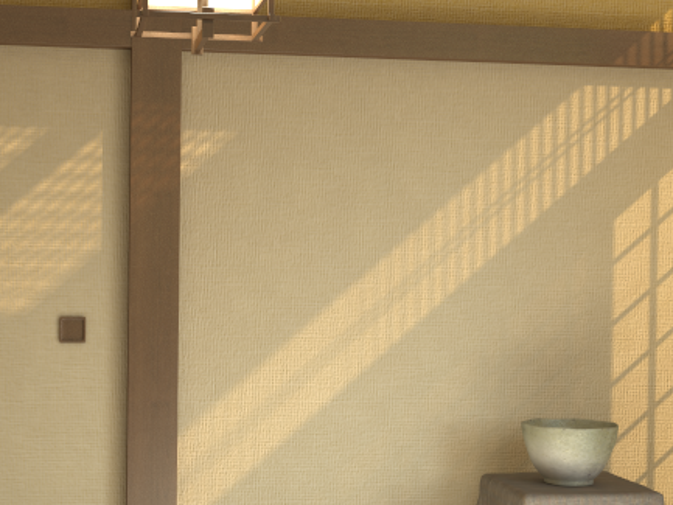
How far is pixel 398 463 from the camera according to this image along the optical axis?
549cm

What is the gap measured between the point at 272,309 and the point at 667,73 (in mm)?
1898

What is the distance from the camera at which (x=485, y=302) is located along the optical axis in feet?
18.2

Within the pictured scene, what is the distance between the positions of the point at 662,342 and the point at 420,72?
150 cm

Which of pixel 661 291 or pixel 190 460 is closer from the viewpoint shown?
pixel 190 460

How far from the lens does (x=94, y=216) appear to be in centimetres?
527

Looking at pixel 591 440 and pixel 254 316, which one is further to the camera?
pixel 254 316

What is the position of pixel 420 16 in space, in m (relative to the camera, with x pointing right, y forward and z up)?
(0.33, 5.52, 0.94)

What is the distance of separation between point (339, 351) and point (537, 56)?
1.41m

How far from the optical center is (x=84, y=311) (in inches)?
207

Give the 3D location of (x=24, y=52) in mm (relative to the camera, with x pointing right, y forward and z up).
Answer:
(-1189, 5222, 762)

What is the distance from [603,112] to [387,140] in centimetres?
91

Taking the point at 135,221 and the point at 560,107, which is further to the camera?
the point at 560,107

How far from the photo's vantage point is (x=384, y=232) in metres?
5.48

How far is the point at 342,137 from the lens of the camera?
545 cm

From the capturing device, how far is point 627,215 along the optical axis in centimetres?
568

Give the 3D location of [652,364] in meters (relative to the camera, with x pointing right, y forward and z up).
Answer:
(1.29, 5.70, -0.46)

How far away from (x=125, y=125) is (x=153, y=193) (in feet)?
0.97

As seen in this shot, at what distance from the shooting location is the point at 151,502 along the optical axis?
206 inches

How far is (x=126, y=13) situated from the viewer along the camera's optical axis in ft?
17.1

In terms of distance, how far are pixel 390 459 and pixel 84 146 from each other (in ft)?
5.64
